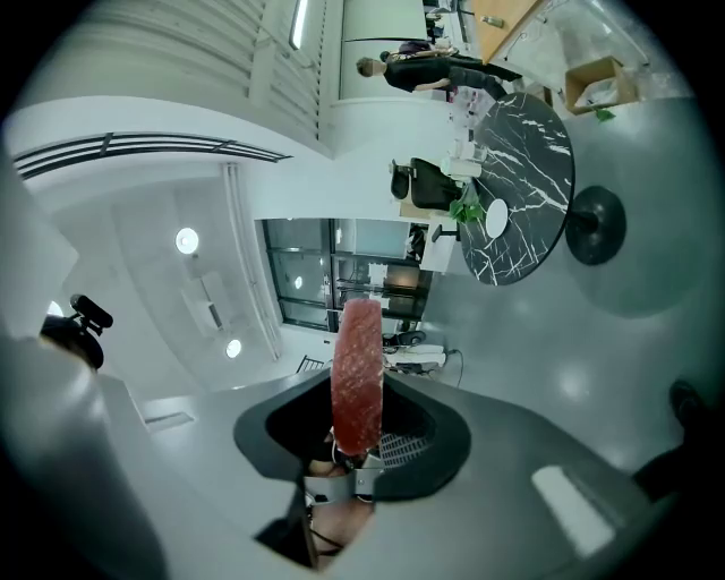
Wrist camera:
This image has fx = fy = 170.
Question: Report the point-to-point distance between pixel 398,205 and pixel 358,225. I need it in metres. Format: JSON
Answer: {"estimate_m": 1.06}

Question: If you measured straight from pixel 349,238 to pixel 364,172 with a ruler, what would you get? I need it in metres. Format: JSON
Answer: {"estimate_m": 1.55}

Question: is pixel 326,249 further away than 3.3 meters from cam
Format: JSON
Answer: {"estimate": true}

Question: For this image, determine the depth of pixel 349,238. I need it in metres. Format: JSON
Answer: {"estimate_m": 4.09}

Question: What depth does the camera see pixel 489,329 at? I need it in metres. Format: JSON
Answer: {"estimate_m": 1.56}

Question: For this image, determine the depth of pixel 364,172. I need it in metres. Format: JSON
Answer: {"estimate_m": 3.00}

Question: closest to cam between pixel 358,225 and pixel 398,205? Format: JSON
Answer: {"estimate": "pixel 398,205"}

